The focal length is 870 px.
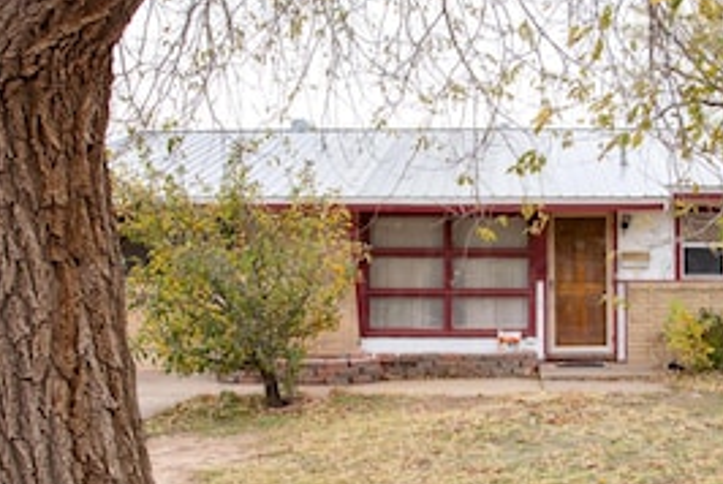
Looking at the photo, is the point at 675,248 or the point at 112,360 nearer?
the point at 112,360

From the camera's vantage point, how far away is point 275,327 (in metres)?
10.1

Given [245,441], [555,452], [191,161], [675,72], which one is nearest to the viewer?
[675,72]

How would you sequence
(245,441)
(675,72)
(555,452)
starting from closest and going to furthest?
(675,72) < (555,452) < (245,441)

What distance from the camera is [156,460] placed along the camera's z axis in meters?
7.89

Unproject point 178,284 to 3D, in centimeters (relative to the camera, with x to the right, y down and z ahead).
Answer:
(-201, 49, 1011)

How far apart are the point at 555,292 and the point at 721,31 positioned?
1061 centimetres

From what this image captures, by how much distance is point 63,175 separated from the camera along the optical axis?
2.99 meters

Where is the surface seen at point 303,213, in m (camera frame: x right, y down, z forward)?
(-0.67, -0.34, 10.90)

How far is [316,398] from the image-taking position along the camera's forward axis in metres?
11.2

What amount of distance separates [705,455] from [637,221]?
737cm

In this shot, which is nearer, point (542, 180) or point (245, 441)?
point (245, 441)

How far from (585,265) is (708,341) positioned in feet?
8.19

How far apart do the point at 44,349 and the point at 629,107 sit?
231 cm

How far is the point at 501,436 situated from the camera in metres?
7.91

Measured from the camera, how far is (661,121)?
3.71m

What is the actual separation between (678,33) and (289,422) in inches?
268

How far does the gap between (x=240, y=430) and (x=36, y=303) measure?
6508 mm

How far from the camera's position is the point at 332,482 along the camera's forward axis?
21.0ft

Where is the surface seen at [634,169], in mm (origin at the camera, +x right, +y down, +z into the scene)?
(4405, -1154, 13528)

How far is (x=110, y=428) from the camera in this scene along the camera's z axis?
3.10m

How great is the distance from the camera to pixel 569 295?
1395cm

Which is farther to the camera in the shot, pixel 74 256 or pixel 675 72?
pixel 675 72
